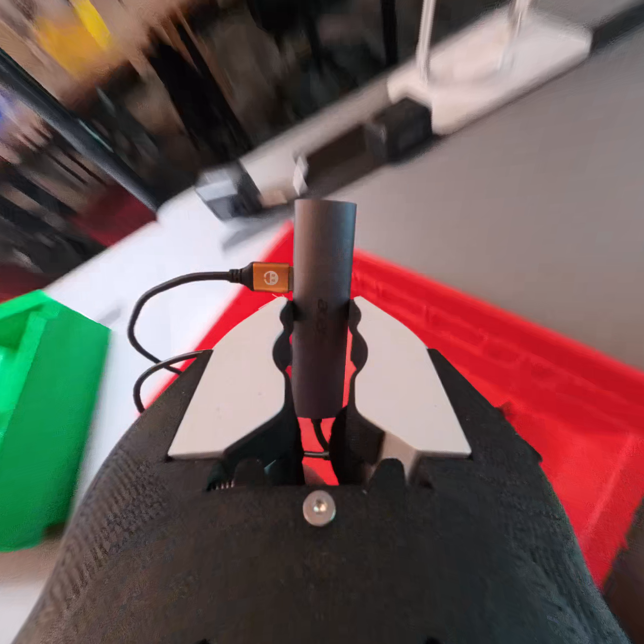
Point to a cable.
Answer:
(132, 325)

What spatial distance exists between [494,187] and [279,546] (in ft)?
1.30

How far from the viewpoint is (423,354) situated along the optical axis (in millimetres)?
91

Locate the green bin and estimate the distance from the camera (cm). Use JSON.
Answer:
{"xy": [42, 400], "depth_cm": 33.3}

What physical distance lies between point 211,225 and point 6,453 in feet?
1.26

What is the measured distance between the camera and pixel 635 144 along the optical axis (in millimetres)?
285

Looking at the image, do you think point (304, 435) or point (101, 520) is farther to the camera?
point (304, 435)

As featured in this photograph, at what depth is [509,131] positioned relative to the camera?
1.118 feet

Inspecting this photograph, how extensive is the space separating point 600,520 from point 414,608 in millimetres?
198

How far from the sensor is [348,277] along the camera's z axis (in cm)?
13.2

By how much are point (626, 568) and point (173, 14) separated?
1.75 m

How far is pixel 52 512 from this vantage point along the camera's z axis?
324 millimetres

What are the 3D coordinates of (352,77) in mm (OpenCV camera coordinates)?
(193, -1554, 1717)

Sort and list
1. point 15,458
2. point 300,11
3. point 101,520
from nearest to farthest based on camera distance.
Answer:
point 101,520 → point 15,458 → point 300,11

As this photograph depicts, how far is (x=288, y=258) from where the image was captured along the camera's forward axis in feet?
0.83

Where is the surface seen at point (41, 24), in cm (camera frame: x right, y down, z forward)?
(-113.4, -120.1, 109.1)

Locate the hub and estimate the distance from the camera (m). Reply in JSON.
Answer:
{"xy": [322, 313], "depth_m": 0.131}

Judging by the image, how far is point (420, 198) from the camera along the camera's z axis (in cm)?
34.4

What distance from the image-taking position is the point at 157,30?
1.03 m

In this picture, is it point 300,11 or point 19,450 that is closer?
point 19,450
